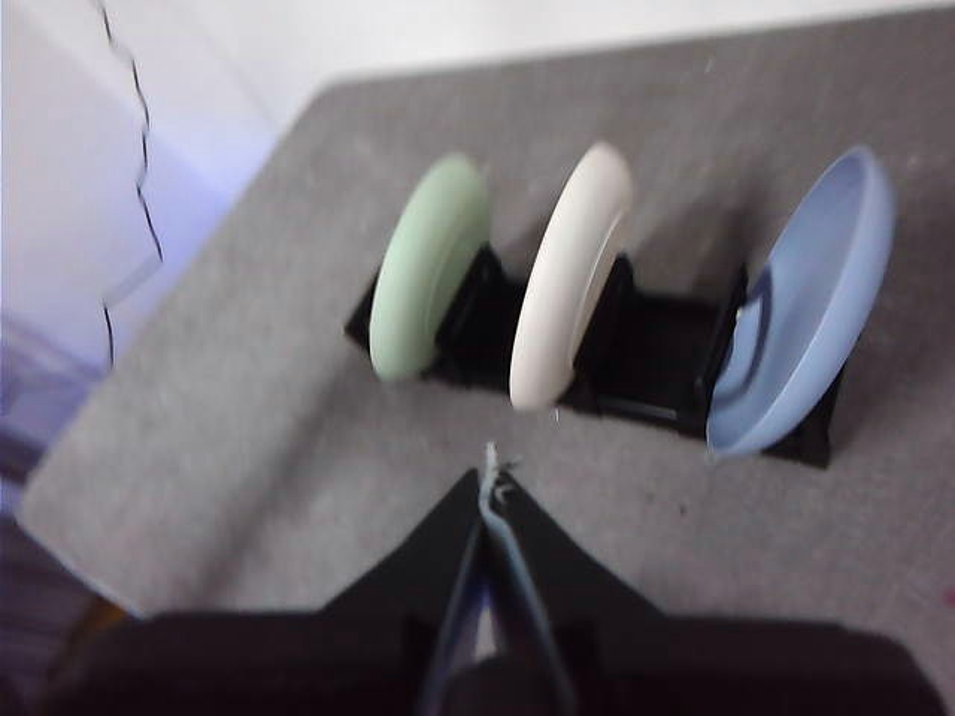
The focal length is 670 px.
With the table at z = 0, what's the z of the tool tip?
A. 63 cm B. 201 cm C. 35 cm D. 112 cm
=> C
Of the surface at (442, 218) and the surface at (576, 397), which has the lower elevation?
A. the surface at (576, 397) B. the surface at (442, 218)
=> A
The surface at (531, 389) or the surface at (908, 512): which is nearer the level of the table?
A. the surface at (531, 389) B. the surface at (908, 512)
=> B
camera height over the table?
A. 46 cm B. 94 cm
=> A
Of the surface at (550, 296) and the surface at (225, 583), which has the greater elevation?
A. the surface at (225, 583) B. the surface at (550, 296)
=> B
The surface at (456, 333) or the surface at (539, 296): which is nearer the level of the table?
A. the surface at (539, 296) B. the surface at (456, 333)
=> B
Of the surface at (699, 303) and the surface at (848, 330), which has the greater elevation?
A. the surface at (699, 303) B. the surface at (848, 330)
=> B
